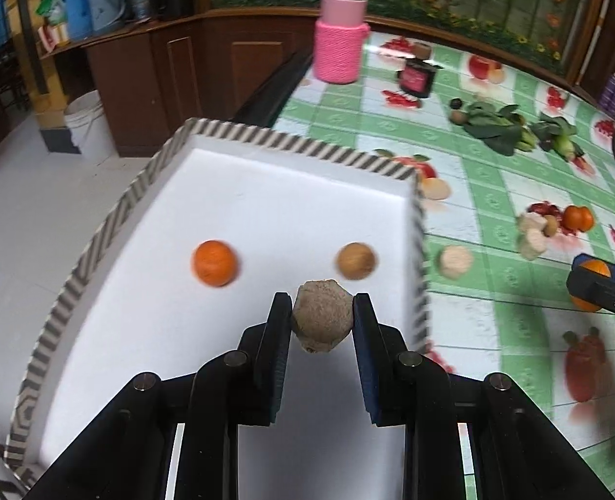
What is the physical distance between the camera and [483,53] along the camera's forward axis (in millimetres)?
925

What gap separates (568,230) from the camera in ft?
0.90

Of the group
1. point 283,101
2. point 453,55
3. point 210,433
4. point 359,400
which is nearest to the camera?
point 210,433

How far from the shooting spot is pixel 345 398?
6.66 inches

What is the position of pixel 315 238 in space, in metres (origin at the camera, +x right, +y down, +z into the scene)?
(0.006, -0.010, 0.239)

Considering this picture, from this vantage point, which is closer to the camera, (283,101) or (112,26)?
(283,101)

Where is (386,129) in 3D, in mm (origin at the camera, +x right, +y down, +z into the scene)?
(102, -156, 359)

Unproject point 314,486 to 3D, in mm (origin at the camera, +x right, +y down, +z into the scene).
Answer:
(2, 138, 136)

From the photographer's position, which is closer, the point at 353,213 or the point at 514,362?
the point at 514,362

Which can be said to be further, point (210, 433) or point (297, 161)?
point (297, 161)

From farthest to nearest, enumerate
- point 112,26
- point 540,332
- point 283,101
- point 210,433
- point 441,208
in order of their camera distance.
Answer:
1. point 112,26
2. point 283,101
3. point 441,208
4. point 540,332
5. point 210,433

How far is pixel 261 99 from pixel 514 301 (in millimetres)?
391

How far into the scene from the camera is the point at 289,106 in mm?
374

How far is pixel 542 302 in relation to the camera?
0.22 meters

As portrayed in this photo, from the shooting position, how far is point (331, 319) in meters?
0.11

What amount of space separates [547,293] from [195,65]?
1.51 meters

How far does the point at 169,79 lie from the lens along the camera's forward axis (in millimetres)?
1131

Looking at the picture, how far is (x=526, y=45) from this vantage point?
0.88m

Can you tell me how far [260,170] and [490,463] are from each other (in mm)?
275

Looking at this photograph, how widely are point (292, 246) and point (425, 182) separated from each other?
170 mm

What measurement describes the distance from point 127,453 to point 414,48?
53.3cm

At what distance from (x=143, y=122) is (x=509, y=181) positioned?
61.90 inches

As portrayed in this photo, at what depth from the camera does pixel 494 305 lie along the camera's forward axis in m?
0.22
